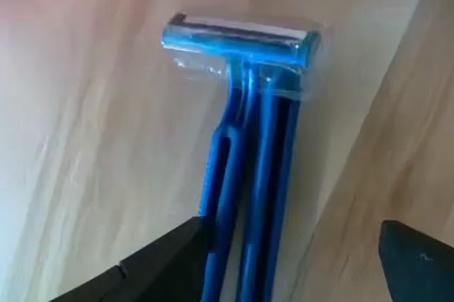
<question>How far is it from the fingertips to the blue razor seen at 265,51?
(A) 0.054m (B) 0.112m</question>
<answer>A</answer>
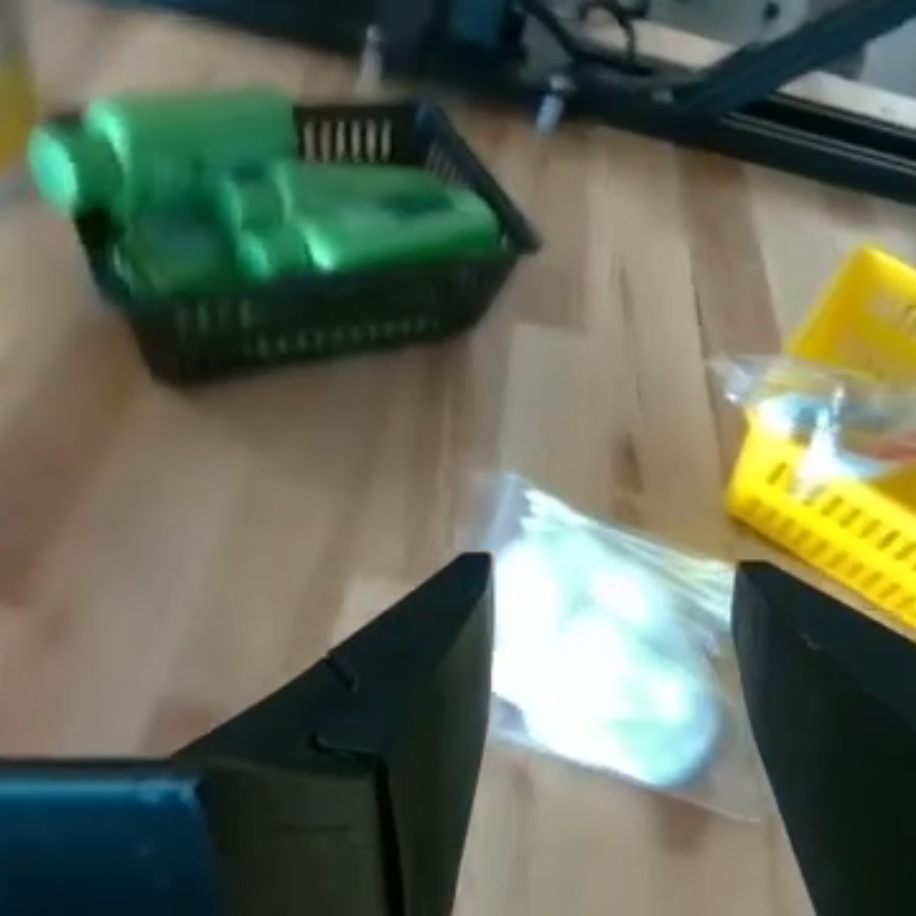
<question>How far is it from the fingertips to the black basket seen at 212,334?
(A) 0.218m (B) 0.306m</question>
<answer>A</answer>
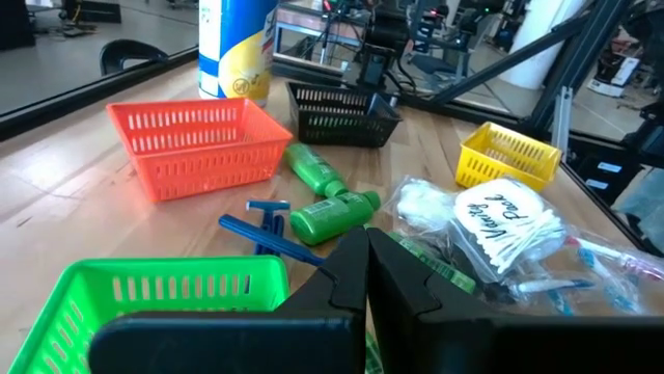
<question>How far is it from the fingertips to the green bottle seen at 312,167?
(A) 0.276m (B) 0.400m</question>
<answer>A</answer>
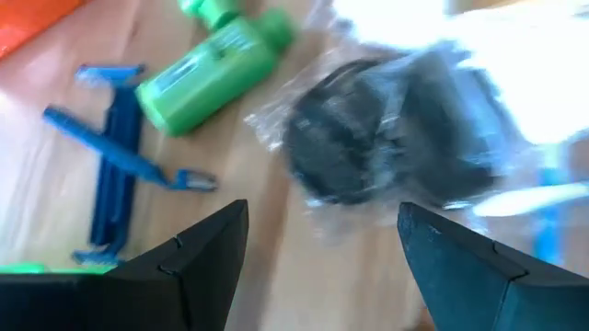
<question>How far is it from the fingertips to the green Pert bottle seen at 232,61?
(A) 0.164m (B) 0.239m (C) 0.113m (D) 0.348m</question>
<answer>C</answer>
